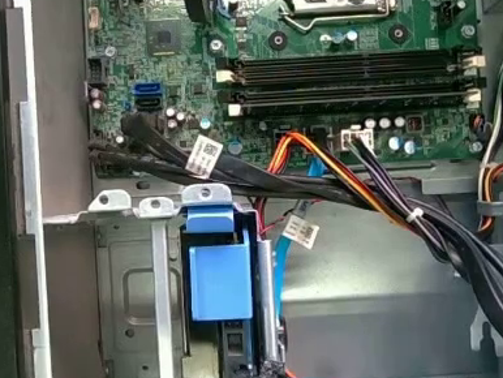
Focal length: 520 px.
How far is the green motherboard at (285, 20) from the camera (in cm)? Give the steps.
True size ≈ 24.3 cm
Opposite edges: (87, 20), (477, 20)
Size in the image = 477 − 87 = 390 px
Distance = focal length × true size / size in the image = 520 × 24.3 / 390 = 32.4 cm
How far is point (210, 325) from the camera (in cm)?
18.4
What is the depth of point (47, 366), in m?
0.172
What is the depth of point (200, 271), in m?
0.180
